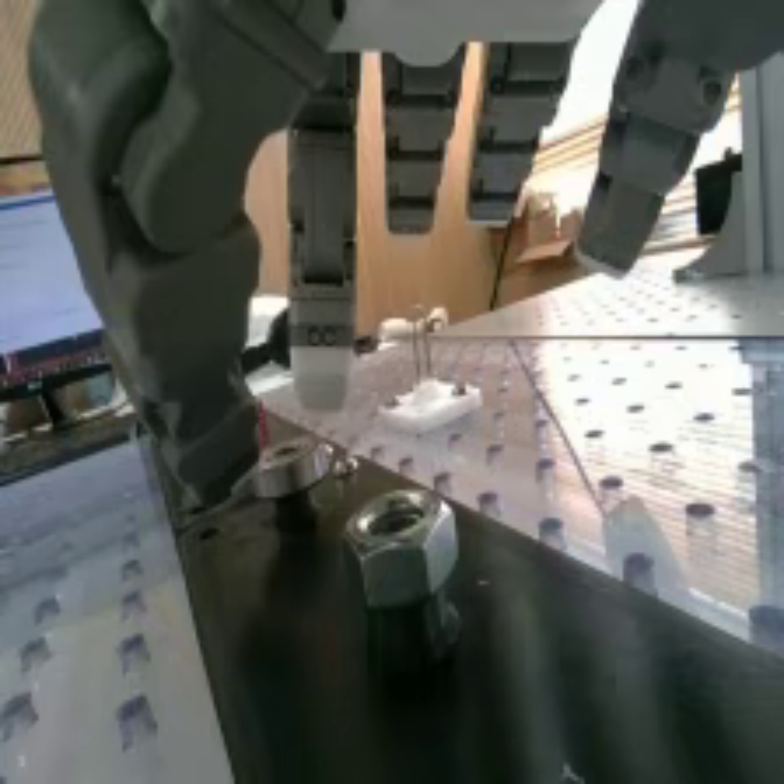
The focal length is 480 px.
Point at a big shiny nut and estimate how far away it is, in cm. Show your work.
Pixel: (404, 544)
Endpoints: (358, 561), (455, 533)
Span in pixels = sqrt((455 - 358)^2 + (561 - 533)^2) = 101 px
Actual span: about 1.8 cm
Depth = focal length * actual span / span in pixels = 480 * 1.8 / 101 = 8.6 cm
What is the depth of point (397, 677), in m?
0.08
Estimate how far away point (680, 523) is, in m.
0.11
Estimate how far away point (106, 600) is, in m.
0.15
